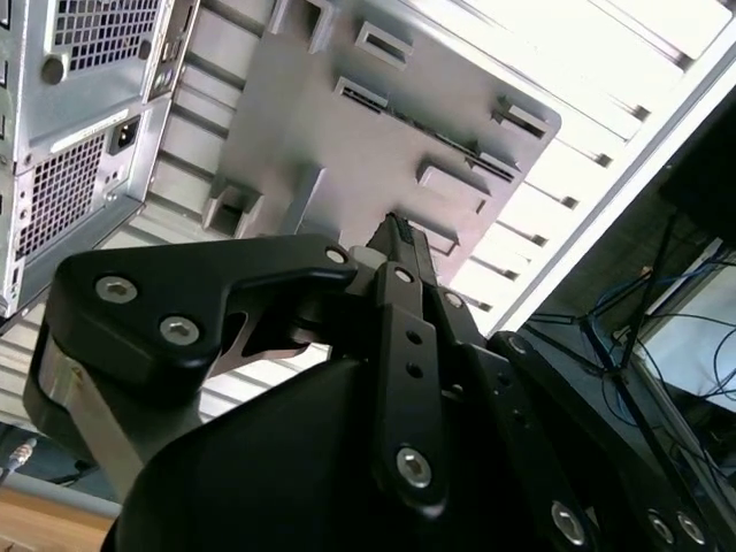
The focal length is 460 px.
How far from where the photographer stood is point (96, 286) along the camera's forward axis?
75 millimetres

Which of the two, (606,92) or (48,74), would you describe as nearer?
(48,74)

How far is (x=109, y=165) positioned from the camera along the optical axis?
1.022 feet

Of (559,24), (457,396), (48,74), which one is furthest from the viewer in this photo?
(559,24)

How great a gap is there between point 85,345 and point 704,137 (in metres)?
1.384

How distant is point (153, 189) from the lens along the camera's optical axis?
37.4cm

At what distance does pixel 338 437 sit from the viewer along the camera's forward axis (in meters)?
0.073

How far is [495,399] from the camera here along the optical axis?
0.290 ft

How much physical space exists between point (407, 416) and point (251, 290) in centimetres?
4.3

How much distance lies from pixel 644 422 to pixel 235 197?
1.024 meters

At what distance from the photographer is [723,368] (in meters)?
1.339

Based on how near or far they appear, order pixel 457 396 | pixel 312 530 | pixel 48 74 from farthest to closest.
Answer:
pixel 48 74 → pixel 457 396 → pixel 312 530

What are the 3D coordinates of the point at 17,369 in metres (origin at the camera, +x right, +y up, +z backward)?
(-0.366, -0.102, -0.473)

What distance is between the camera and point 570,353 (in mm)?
1159

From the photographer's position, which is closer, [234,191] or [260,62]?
[260,62]

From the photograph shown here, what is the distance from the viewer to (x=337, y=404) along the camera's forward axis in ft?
0.262

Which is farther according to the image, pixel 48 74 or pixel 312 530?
pixel 48 74

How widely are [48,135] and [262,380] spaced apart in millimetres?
338

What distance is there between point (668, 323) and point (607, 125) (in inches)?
45.27

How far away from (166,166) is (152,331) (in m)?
0.330

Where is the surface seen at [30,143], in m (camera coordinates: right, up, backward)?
(-0.141, 0.054, -0.189)

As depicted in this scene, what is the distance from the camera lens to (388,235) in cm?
15.4

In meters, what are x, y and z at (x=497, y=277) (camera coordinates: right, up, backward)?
(0.116, -0.005, -0.406)
